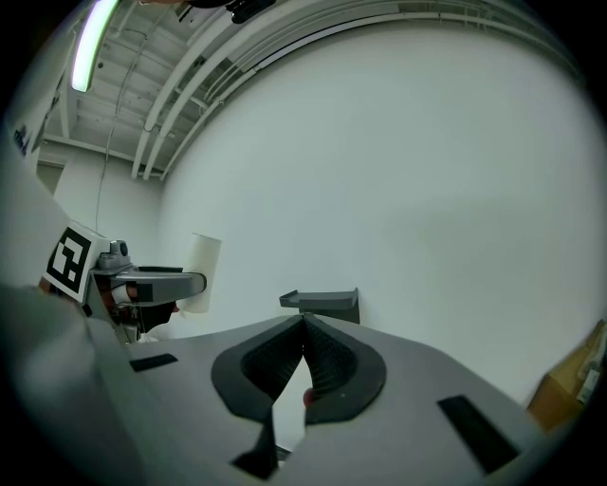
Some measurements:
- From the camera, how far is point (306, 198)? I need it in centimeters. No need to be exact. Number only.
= 40
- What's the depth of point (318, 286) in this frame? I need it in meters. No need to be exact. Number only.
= 0.38
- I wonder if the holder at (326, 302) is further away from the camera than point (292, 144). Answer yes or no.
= no
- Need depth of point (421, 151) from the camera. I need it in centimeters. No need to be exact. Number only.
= 27
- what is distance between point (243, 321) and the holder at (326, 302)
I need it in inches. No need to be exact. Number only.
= 16
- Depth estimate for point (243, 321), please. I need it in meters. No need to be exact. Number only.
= 0.51
